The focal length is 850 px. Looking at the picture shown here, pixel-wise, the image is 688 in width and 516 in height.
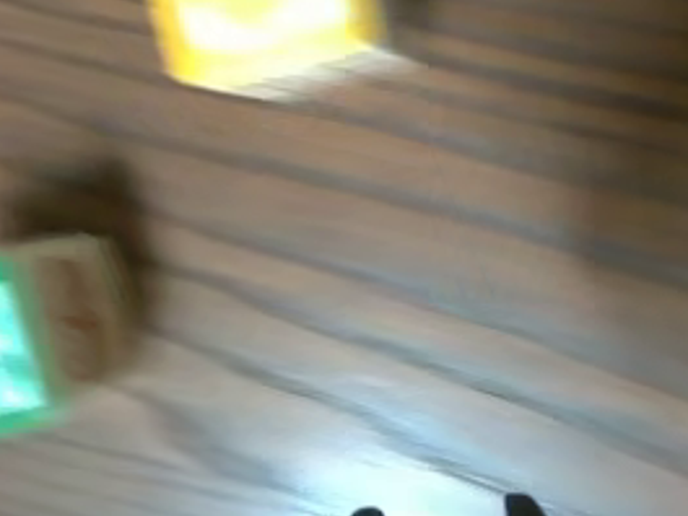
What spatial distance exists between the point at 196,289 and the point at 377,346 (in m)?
0.038

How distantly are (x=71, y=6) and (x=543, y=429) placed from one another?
0.122m

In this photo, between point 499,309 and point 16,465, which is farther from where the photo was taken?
point 16,465

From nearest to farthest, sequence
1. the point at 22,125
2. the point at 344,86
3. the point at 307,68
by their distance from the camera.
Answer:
the point at 307,68, the point at 344,86, the point at 22,125

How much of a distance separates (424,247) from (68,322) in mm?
66

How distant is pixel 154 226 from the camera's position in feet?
0.560

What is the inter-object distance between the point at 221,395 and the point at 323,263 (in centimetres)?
3.5

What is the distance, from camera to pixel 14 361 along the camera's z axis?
0.483 feet

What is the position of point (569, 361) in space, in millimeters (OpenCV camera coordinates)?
(41, 19, 149)

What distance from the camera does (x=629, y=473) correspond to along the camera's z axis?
14.8 centimetres

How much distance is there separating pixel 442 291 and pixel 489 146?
0.091ft

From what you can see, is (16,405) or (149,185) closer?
(16,405)

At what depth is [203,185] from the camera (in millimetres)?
166

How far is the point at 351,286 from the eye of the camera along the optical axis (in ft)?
0.524

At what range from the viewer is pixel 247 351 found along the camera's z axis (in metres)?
0.168

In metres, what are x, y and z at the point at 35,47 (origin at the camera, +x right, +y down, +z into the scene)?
(-0.061, -0.042, 0.174)

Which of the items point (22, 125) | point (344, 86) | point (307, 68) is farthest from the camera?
point (22, 125)

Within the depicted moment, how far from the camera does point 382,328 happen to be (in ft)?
0.521

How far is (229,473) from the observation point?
17.2 cm

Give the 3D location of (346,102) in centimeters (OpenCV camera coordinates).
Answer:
(0.1, -2.9, 15.6)

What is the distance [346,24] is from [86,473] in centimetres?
11.2

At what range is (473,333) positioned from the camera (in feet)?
0.504

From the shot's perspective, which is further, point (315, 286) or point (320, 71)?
point (315, 286)
